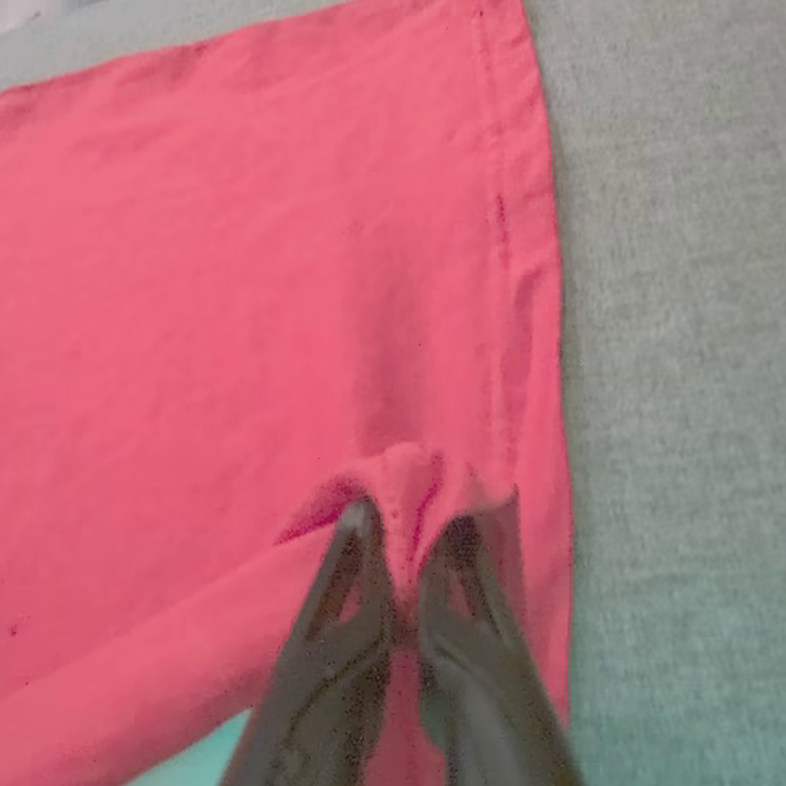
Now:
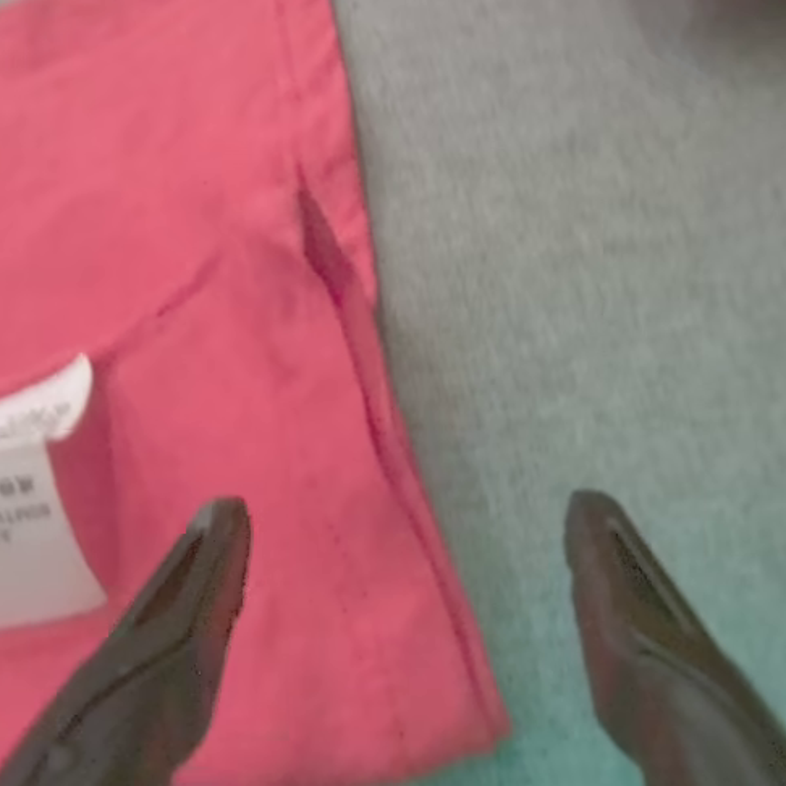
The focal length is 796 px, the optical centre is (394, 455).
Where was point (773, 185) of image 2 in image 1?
out of view
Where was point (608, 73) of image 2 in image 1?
out of view
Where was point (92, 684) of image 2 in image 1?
on the gripper
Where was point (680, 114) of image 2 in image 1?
out of view
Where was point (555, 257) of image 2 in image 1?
out of view
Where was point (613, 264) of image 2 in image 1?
out of view
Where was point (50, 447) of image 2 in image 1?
moved
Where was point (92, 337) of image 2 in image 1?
moved
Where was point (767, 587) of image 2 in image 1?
out of view
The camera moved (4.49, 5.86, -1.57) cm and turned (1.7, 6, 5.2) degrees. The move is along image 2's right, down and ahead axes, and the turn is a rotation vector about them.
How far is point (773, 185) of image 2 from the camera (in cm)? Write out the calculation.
In image 1: out of view, so can't triangulate
Estimated depth ≈ 15.3 cm
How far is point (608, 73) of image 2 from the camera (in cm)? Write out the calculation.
In image 1: out of view, so can't triangulate
Estimated depth ≈ 17.5 cm
